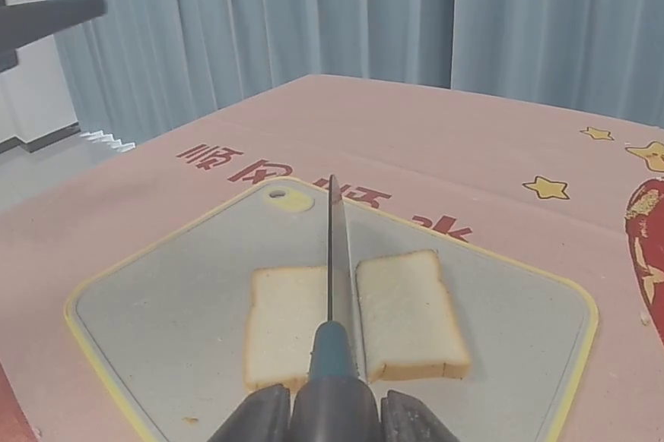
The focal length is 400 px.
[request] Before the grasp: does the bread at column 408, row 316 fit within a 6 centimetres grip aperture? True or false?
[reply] True
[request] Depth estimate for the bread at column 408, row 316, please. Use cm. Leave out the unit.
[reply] 18.3
